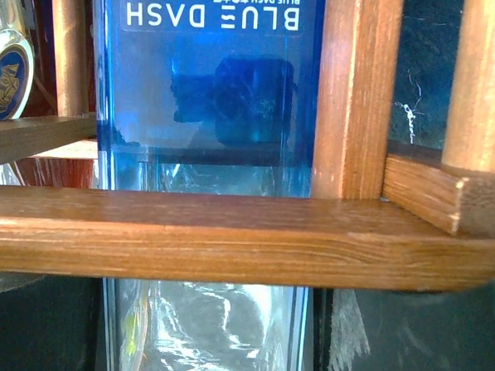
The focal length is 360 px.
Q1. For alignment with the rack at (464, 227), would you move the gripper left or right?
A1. Right.

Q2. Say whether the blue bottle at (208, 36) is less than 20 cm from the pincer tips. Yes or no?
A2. Yes.

